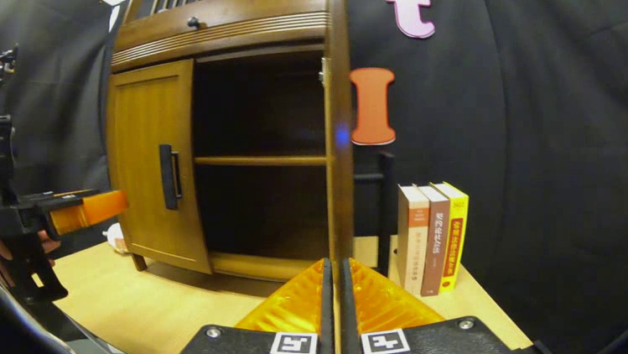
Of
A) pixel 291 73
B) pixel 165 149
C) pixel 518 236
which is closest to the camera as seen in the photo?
pixel 165 149

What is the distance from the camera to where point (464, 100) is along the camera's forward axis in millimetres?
869

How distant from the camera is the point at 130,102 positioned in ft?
1.687

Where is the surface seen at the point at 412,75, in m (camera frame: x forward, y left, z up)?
(0.888, -0.372, 0.420)

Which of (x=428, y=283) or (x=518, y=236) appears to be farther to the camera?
(x=518, y=236)

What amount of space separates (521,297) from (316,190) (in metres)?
1.063

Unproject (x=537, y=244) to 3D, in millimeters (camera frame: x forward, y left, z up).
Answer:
(762, -865, -359)

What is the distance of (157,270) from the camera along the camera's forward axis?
679mm

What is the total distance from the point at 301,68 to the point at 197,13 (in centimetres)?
29.8

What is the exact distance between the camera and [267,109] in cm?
81.5

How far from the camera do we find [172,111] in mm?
499

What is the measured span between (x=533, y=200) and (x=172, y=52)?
1.278m

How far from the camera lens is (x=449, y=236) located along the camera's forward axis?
1.649 ft

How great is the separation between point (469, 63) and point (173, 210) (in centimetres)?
113.6

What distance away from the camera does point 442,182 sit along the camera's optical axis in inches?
37.22

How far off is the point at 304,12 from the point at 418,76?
2.089 ft

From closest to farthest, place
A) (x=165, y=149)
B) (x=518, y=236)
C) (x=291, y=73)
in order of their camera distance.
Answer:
(x=165, y=149), (x=291, y=73), (x=518, y=236)

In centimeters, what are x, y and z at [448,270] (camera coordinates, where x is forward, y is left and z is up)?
(52.7, -29.8, -25.6)

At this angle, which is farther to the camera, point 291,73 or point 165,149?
point 291,73

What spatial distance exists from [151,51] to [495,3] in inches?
51.82

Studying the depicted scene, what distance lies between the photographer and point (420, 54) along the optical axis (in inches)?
34.08

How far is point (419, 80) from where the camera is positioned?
0.887 meters

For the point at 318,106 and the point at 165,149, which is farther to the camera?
the point at 318,106
